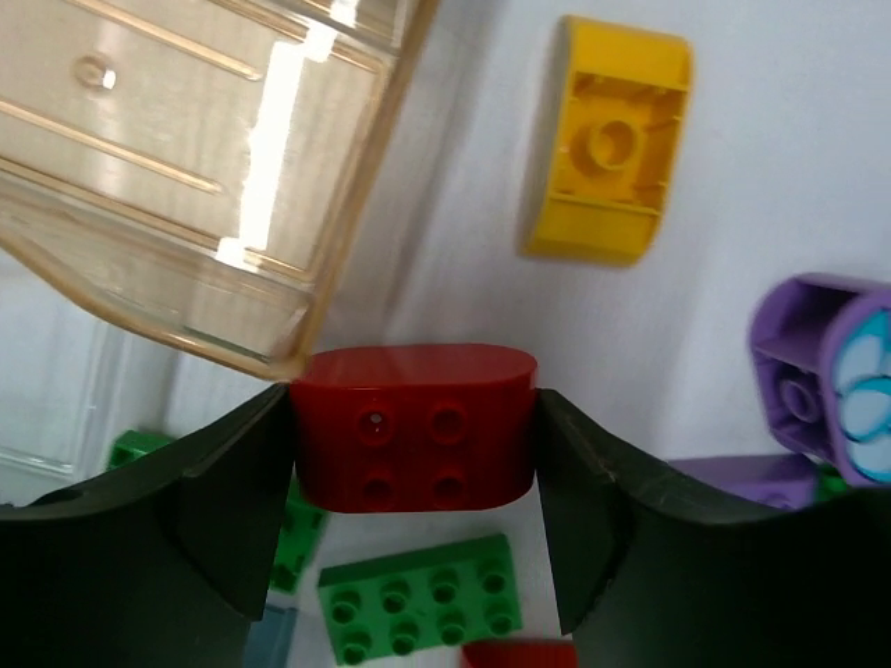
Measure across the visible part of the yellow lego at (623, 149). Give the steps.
True size ≈ 3.1 cm
Edge pixels: (555, 136), (674, 160)
Size in pixels = √((674 - 555)² + (160 - 136)²) = 121 px
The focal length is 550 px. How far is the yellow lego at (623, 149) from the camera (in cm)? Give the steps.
Distance = focal length × true size / size in pixels = 550 × 3.1 / 121 = 14.1 cm
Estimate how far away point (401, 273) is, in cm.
16.0
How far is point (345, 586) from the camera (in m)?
0.173
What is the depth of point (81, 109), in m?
0.143
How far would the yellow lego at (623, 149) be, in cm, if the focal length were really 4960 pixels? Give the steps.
Distance = focal length × true size / size in pixels = 4960 × 3.1 / 121 = 127.1 cm
